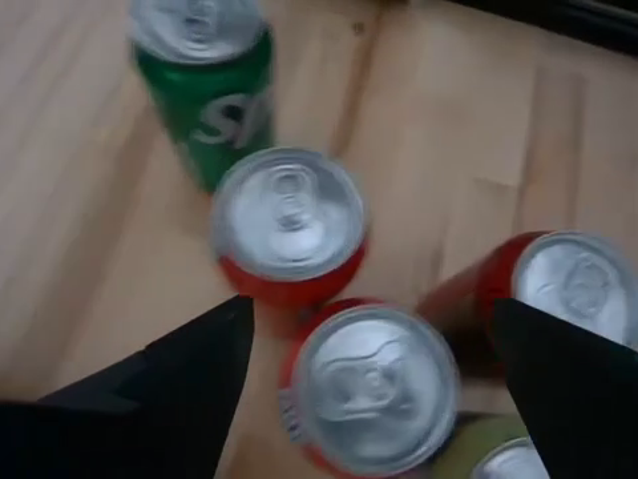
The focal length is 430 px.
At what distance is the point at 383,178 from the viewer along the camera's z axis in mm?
305

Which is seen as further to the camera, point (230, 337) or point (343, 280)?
point (343, 280)

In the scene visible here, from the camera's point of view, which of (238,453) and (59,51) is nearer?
(238,453)

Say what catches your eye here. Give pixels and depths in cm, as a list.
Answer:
- green can (209, 80): 18.8 cm

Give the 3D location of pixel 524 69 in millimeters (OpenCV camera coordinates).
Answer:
(171, -141, 349)

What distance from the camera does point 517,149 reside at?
1.056 ft

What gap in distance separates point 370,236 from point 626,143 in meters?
0.228

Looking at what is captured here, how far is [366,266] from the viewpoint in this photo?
28.2 centimetres

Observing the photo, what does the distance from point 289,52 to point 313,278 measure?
24.3cm

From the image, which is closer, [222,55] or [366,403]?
[366,403]

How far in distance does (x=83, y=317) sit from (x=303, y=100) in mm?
207

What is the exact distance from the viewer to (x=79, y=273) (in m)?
0.268

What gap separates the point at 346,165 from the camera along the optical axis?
12.08 inches

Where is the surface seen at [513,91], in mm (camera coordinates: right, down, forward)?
(158, -120, 341)

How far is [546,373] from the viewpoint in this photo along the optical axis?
0.267 feet

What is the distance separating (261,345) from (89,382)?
0.661ft

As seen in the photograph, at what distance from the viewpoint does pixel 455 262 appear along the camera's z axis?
0.287 m

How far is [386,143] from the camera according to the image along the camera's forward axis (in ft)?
1.035
